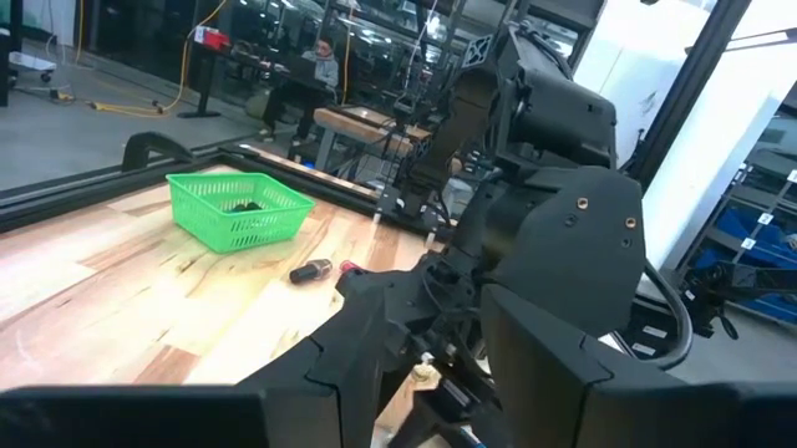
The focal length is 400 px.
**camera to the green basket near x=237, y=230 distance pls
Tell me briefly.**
That's 18.0 inches.

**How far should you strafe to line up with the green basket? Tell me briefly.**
Best guess: 7.8 inches to the left.

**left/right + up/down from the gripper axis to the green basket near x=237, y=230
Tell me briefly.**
Shift 7.8 inches to the left and 4.1 inches down.

